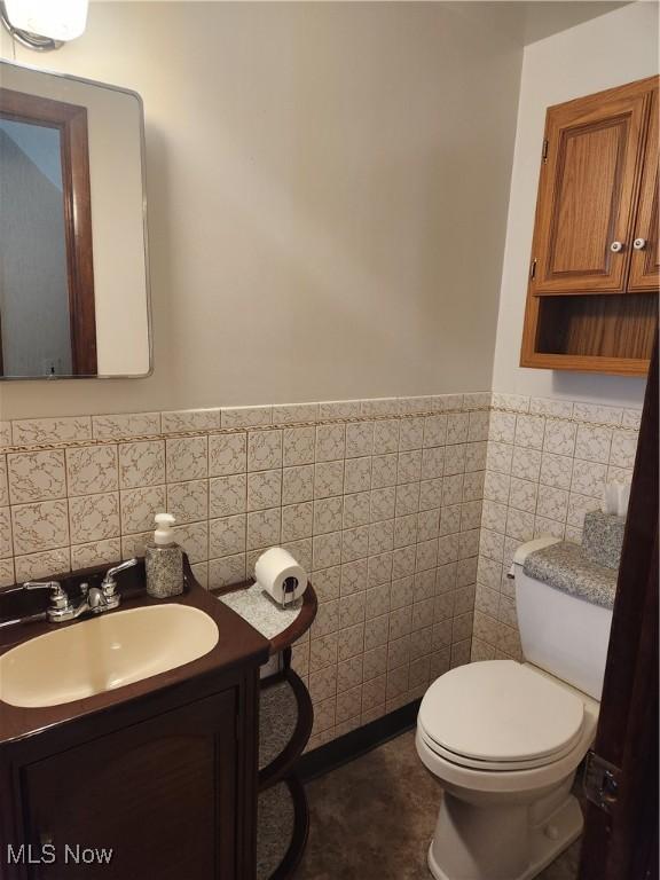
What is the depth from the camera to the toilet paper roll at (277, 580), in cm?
135.4
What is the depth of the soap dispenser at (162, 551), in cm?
125.4
